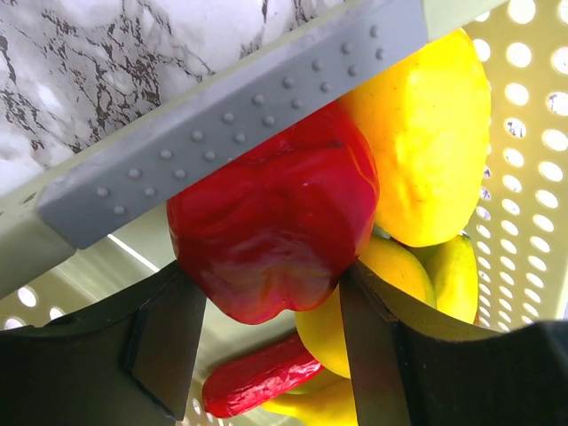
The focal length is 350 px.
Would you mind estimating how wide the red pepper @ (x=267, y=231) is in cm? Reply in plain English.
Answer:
Just about 7.5 centimetres.
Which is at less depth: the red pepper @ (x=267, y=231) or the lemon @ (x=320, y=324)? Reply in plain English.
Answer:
The red pepper is the nearer one.
